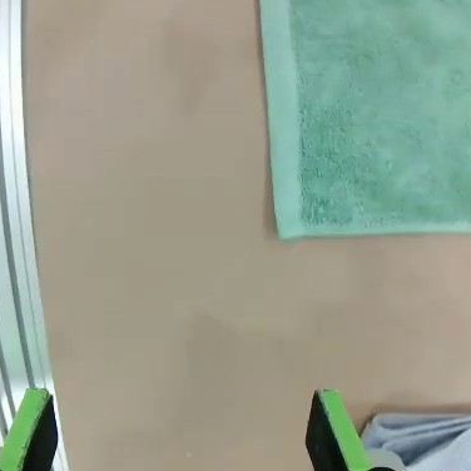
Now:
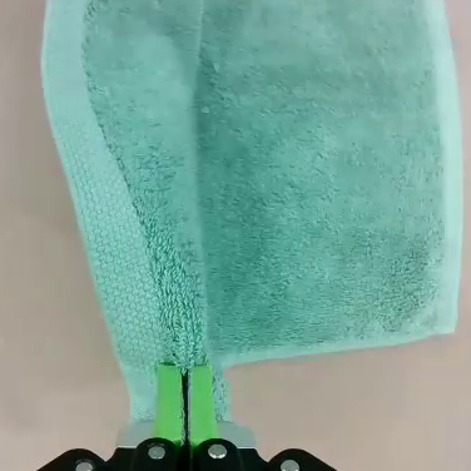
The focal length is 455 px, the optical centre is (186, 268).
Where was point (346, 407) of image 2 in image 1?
out of view
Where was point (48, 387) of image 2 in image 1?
[317, 257]
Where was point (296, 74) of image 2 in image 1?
out of view
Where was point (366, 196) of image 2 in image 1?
out of view
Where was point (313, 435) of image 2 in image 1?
out of view
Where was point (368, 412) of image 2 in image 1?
out of view
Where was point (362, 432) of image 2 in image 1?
out of view
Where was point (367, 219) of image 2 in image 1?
out of view
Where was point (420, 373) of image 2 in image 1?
out of view
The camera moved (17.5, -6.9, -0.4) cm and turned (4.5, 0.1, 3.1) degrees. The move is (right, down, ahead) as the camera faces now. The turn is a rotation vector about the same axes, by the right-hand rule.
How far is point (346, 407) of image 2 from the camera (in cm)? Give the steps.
Match in image 1: out of view, so can't triangulate
Depth ≈ 29.4 cm
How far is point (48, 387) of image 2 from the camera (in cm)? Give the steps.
Match in image 1: (317, 257)
Lens distortion: too large to triangulate
Depth ≈ 28.7 cm
